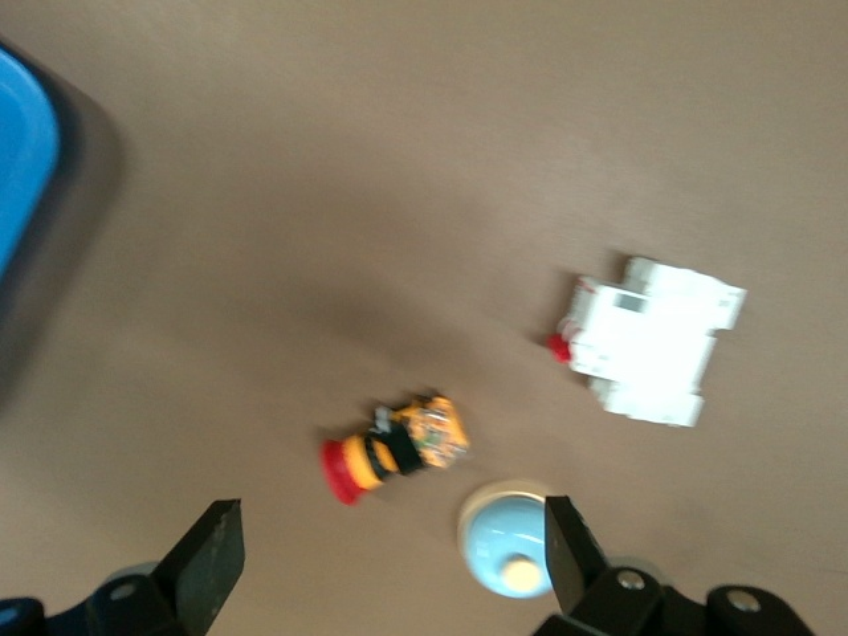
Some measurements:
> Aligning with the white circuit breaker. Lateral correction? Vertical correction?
11.3 centimeters to the right / 4.3 centimeters up
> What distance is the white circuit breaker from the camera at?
about 24.7 centimeters
